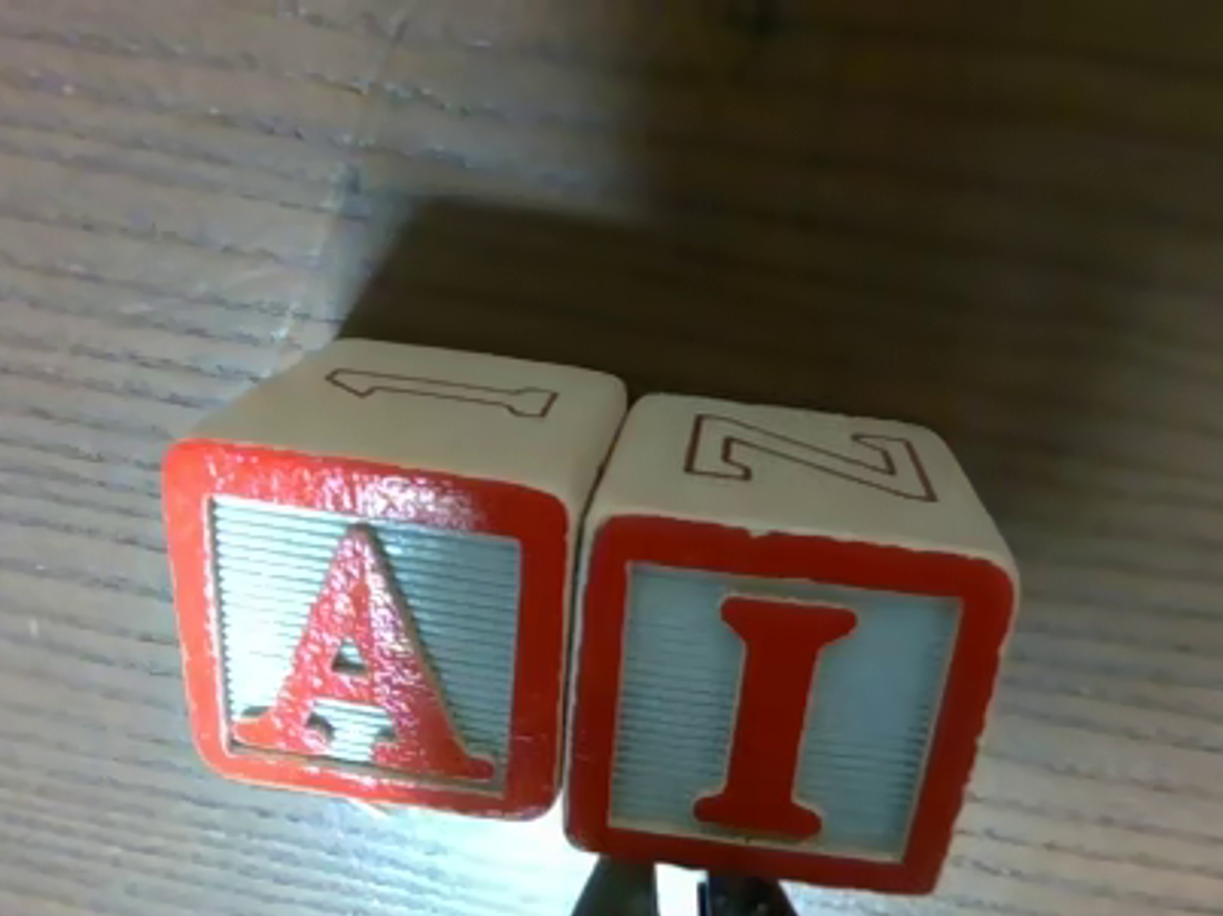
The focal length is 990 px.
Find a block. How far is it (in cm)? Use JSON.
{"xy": [378, 488], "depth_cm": 6.8}
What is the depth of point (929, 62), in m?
0.080
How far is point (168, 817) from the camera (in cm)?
12.2
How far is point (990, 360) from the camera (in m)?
0.089
